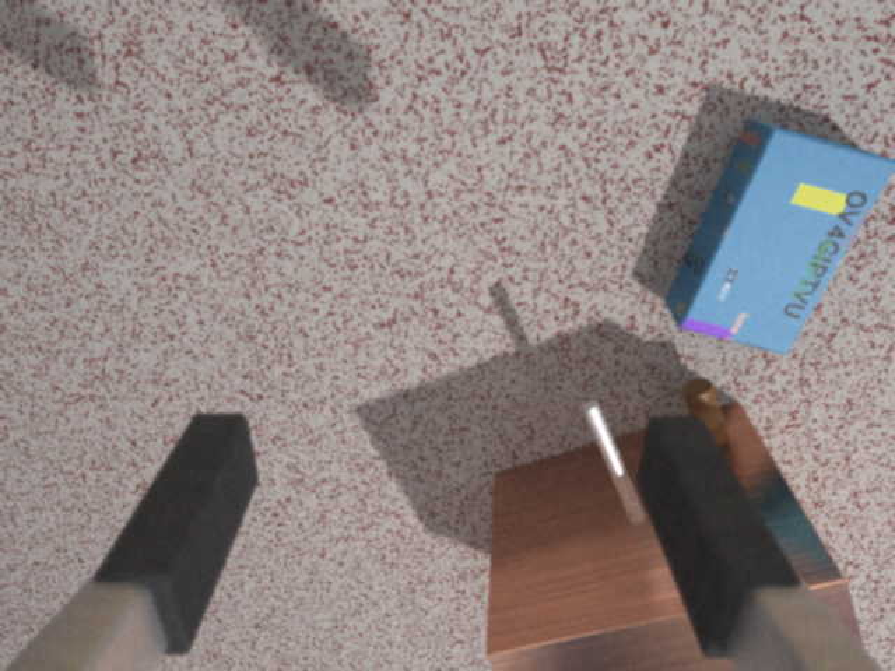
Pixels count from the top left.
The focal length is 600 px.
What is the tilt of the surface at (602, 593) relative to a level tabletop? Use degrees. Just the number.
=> 90
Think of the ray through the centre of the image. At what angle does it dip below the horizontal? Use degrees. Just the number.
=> 63
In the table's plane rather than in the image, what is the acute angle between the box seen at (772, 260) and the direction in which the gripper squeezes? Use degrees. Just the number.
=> 77
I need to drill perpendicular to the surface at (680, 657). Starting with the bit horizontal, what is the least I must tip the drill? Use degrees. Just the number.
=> 90
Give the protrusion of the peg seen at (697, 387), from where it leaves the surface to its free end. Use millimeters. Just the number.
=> 23
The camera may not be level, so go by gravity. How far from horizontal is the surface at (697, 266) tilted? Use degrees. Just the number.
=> 90
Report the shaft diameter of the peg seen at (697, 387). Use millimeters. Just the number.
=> 10
